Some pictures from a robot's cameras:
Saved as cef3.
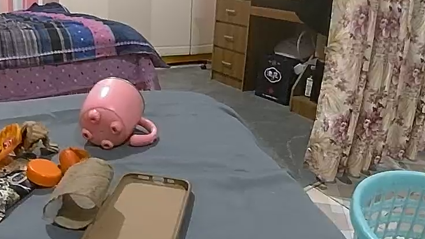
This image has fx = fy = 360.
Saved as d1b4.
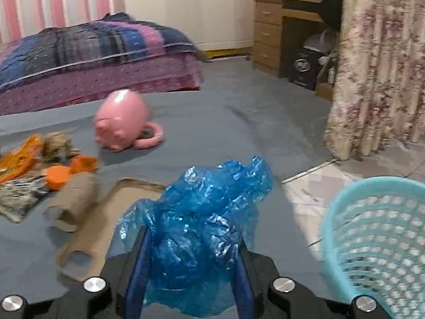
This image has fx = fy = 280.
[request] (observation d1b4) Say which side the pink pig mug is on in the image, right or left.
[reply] Left.
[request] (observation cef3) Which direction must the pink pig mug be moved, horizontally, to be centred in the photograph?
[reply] Right.
